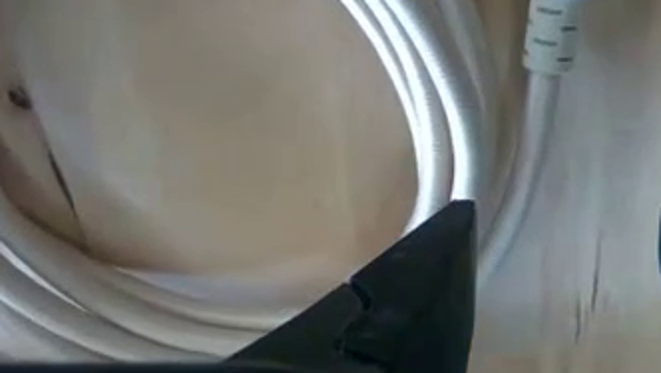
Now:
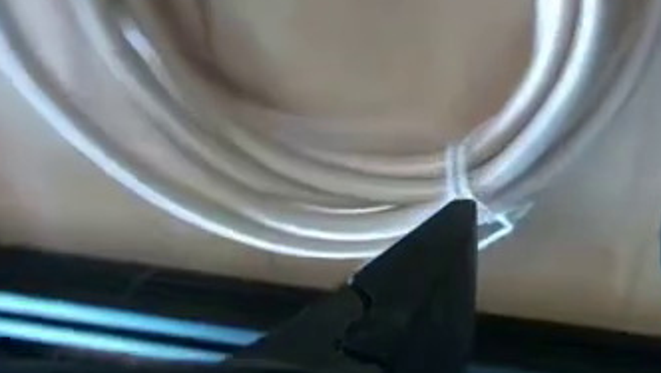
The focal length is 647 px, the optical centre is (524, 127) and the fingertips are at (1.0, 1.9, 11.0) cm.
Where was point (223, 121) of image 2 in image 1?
[73, 286]
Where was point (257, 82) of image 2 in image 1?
[131, 248]
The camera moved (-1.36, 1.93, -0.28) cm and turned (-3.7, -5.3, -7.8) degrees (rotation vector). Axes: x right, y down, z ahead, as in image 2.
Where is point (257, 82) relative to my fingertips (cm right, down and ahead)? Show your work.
Same point in image 1: (131, 248)
Lens distortion: small
Without the rotation = (131, 248) rotated by (3.7, 5.3, 7.8) degrees = (202, 153)
Disparity in y = 153 - 82 = 71 px
Pixels from centre = 153 - 127 = 26 px
Depth = (focal length * move down - pixels from centre * move ahead) / disparity = (647 * 1.93 - 26 * (-0.28)) / 71 = (1248.71 - (-7.28)) / 71 = 1255.99 / 71 = 17.7 cm
Right of the camera = (x - centre x) * depth / focal length = (257 - 524) * 17.7 / 647 = -7.3 cm
Down from the camera = (y - centre y) * depth / focal length = (82 - 127) * 17.7 / 647 = -1.2 cm
From the fingertips = (right, down, depth) - fingertips = (-7.3, -1.2, 17.7) - (1.0, 1.9, 11.0) = (-8.3, -3.1, 6.7) cm
Between the fingers? no
